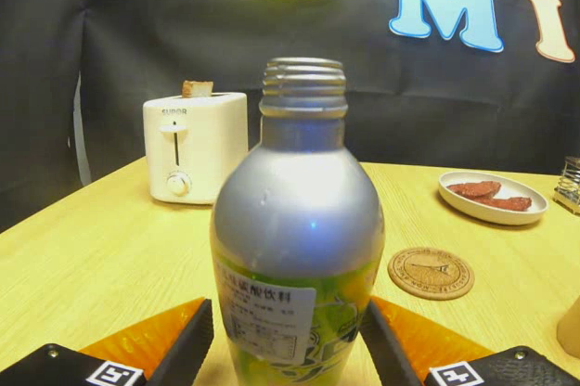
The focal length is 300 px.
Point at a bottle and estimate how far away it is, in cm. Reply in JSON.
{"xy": [296, 238], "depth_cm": 8.5}
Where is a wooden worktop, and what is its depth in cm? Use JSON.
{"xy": [59, 276], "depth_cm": 22.5}
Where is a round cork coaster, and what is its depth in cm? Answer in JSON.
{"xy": [431, 273], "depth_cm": 25.9}
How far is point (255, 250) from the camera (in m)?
0.09
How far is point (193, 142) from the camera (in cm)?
36.3
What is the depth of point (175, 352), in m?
0.09
